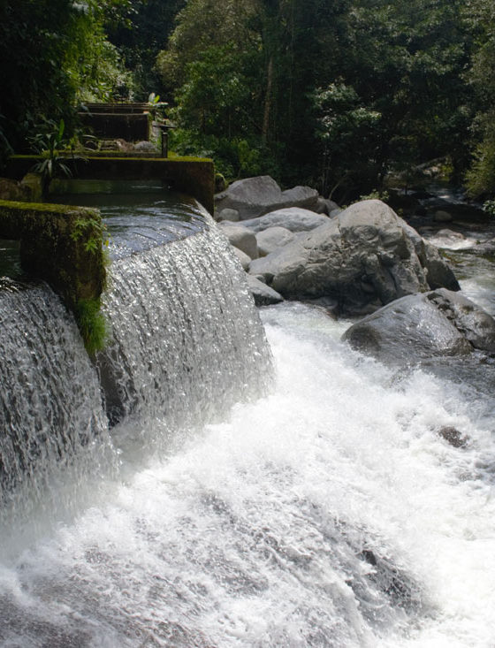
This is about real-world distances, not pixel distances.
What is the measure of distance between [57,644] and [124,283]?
2783mm

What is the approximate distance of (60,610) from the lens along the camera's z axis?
3309mm

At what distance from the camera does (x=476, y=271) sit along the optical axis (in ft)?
41.2

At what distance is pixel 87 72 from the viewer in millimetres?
9711

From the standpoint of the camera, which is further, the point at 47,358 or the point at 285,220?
the point at 285,220

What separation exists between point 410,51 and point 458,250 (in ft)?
25.5

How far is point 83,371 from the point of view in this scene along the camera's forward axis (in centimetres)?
439

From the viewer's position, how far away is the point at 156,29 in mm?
27141

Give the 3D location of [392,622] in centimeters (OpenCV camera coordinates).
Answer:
(88, 182, 377)

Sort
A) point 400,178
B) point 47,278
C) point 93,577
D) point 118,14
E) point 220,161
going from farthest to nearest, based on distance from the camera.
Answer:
point 400,178 → point 220,161 → point 118,14 → point 47,278 → point 93,577

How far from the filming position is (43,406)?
4.07m

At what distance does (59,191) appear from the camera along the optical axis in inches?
303

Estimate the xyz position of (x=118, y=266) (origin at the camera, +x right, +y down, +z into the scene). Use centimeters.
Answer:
(-107, -47, 509)

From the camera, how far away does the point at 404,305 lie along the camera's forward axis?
7.98 m

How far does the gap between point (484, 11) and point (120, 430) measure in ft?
55.7

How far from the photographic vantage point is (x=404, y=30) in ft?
59.5

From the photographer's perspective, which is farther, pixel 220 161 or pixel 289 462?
pixel 220 161

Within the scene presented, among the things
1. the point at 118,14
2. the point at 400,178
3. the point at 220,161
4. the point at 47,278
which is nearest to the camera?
the point at 47,278

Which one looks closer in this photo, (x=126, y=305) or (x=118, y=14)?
(x=126, y=305)

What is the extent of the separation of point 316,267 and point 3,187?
15.5ft

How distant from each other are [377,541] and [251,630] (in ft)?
4.19

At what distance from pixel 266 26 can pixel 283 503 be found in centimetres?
1619

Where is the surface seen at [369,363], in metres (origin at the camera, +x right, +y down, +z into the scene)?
(1.47, 0.48, 7.43)
